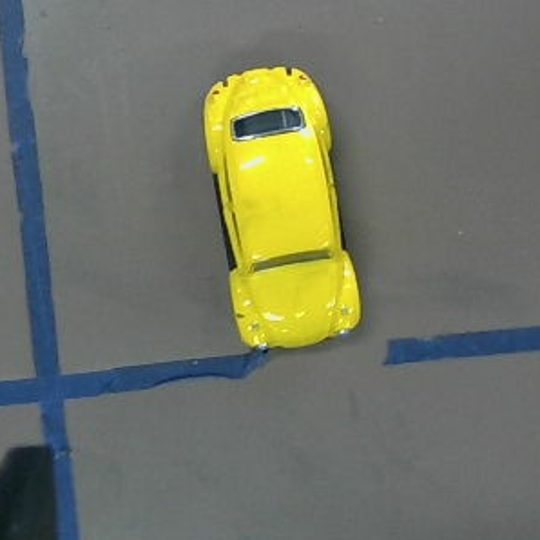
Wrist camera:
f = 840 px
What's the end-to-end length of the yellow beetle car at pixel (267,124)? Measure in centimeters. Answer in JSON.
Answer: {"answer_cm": 10}
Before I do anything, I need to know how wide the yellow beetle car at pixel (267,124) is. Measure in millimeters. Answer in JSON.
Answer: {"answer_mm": 43}
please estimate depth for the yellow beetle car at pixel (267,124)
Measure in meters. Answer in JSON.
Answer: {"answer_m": 0.30}
